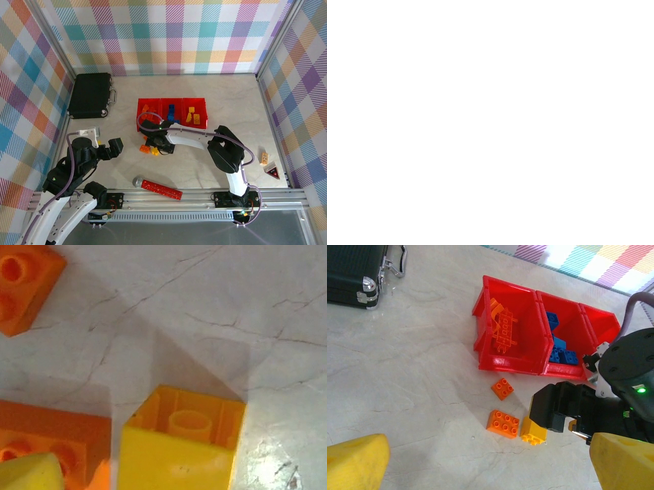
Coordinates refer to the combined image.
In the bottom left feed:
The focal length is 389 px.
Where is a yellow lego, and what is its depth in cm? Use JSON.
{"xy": [175, 473], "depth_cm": 10.5}
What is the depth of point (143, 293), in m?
0.129
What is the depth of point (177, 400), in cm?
12.7
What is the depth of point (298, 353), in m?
0.125
